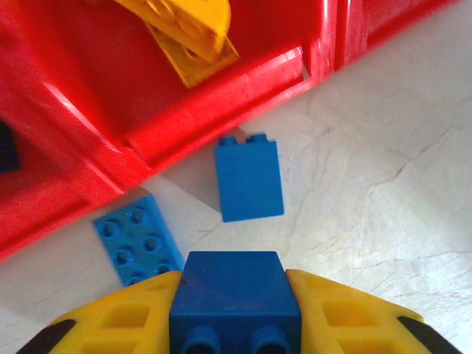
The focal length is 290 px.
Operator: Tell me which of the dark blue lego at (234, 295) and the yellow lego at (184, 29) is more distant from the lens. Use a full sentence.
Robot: Of the dark blue lego at (234, 295) and the yellow lego at (184, 29), the one sitting further away is the yellow lego.
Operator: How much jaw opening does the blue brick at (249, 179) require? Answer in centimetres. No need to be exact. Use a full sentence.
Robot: A gripper closing on the blue brick at (249, 179) needs an opening of about 3 centimetres.
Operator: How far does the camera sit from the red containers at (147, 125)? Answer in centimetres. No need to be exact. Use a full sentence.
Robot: The camera is separated from the red containers at (147, 125) by 13 centimetres.
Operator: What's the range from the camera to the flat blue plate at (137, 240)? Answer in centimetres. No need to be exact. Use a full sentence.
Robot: Along the camera's viewing axis, the flat blue plate at (137, 240) is 15 centimetres out.
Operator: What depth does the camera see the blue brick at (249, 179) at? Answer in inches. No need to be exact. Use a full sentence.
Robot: Looking through the camera, the blue brick at (249, 179) is about 6 inches away.
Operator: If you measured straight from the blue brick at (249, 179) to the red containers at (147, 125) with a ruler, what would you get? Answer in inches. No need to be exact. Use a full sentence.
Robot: The blue brick at (249, 179) and the red containers at (147, 125) sit about 2 inches from each other.
